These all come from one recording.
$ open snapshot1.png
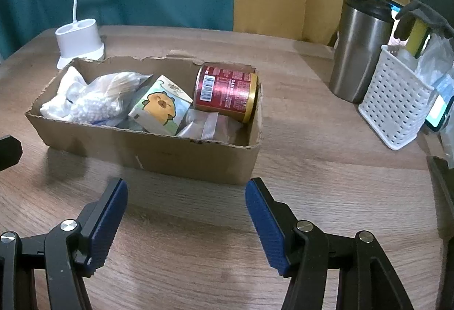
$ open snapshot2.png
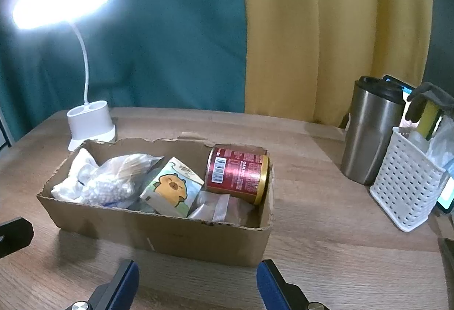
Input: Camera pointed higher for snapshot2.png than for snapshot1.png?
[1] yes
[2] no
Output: [1]
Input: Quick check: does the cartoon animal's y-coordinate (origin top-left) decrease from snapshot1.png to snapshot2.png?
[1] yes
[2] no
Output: [2]
